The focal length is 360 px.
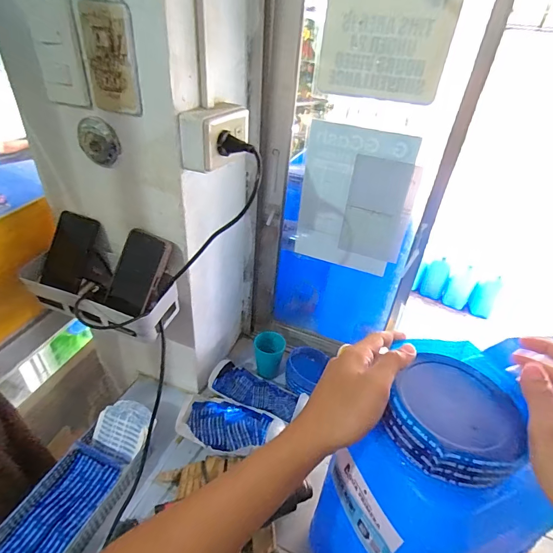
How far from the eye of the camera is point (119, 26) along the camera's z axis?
1.388 ft

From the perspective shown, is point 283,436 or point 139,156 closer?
point 283,436

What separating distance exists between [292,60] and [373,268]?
422 millimetres

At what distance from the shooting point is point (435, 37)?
53.1 centimetres

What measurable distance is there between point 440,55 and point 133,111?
0.460m

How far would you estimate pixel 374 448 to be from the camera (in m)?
0.344

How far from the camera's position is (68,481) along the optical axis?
61.0 cm

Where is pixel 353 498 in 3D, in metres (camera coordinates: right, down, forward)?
(0.083, 0.238, 0.382)

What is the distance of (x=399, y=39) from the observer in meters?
0.549

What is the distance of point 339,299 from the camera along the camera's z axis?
2.919ft

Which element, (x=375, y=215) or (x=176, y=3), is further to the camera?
(x=375, y=215)

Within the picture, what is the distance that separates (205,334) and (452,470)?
0.547 m

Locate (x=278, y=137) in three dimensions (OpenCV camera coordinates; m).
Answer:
(0.005, -0.268, 0.684)

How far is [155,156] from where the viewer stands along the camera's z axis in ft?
1.681

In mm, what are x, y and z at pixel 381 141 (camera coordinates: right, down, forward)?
(186, -238, 629)

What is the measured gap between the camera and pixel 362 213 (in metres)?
0.712

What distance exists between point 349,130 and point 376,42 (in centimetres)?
13.5

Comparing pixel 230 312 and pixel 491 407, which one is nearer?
pixel 491 407

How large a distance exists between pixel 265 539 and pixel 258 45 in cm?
80.0

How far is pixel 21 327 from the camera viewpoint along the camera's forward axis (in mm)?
660

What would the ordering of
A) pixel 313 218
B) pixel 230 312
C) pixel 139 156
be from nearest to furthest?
pixel 139 156, pixel 313 218, pixel 230 312

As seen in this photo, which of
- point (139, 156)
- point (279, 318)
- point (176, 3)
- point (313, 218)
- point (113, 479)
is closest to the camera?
point (176, 3)

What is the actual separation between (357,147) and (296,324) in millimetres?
473
